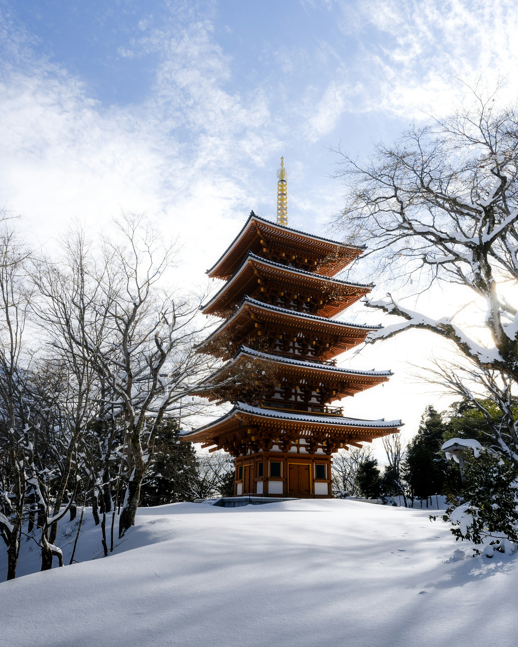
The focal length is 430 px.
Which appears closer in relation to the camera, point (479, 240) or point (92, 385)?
point (479, 240)

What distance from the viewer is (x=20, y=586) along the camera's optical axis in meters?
4.66

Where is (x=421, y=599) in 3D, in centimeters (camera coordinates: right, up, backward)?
(159, -270, -403)

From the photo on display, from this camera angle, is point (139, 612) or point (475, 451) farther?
point (475, 451)

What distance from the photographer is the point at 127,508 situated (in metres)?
10.7

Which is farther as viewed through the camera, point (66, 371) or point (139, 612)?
point (66, 371)

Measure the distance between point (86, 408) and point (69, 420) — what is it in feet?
6.48

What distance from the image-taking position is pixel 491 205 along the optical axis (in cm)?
768

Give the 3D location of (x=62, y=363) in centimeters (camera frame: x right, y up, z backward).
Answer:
(-437, -90, -974)

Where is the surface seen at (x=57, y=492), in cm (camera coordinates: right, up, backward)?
(-612, -515, -1313)

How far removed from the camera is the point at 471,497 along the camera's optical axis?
634 cm

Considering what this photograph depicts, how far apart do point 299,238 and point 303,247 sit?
2.38ft

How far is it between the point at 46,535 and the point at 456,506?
26.6 feet

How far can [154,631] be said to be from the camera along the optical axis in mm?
3489

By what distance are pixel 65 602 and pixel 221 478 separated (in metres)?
28.7

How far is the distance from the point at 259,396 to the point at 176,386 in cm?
691

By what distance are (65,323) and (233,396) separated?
34.5ft

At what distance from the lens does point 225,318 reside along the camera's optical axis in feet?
71.6

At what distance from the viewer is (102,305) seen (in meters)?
9.69

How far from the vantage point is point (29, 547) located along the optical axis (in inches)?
592

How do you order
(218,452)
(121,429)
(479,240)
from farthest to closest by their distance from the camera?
(218,452) → (121,429) → (479,240)

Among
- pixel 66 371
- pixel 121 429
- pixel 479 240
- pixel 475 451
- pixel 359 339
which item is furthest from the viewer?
pixel 359 339

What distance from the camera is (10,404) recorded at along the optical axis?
21.0 feet
